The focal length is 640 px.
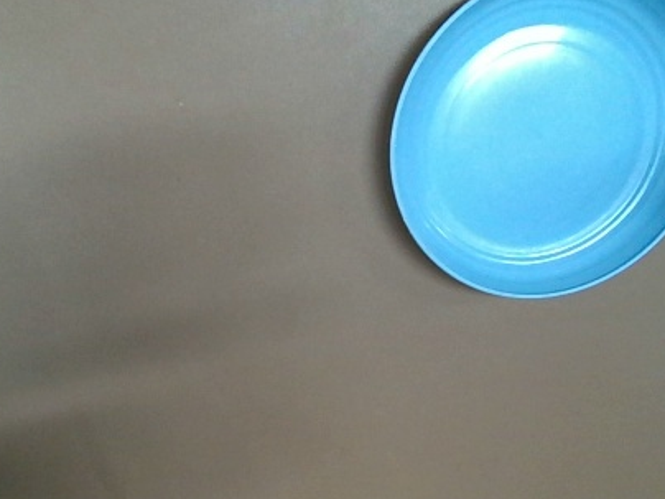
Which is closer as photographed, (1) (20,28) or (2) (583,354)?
(1) (20,28)

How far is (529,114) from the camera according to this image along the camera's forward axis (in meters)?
0.420

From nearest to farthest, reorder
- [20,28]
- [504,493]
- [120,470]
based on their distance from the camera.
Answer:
[20,28] → [120,470] → [504,493]

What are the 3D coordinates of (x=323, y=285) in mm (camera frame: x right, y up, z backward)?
(-7, -25, -437)

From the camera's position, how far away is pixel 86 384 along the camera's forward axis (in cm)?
43.6

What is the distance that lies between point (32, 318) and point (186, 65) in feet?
0.655

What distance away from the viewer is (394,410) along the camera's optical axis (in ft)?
1.539

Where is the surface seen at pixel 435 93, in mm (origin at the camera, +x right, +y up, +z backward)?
(61, 94, -405)

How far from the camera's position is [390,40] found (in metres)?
0.402

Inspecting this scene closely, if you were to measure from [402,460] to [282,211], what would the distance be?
0.700ft

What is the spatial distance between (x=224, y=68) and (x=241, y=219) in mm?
94

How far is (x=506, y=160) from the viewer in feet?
1.395

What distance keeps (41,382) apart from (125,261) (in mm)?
113

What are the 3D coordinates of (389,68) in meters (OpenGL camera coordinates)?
(0.034, 0.110, -0.406)

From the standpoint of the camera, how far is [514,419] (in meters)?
0.482

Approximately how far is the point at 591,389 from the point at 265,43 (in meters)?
0.337

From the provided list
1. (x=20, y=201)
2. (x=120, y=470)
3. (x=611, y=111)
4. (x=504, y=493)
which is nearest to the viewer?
(x=20, y=201)

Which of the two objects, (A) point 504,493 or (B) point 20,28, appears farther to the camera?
(A) point 504,493

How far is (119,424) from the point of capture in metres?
0.447

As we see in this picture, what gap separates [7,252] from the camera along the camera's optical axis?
0.405m

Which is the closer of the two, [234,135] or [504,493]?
[234,135]

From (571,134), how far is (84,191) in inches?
12.30

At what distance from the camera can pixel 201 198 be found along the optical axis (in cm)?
41.2
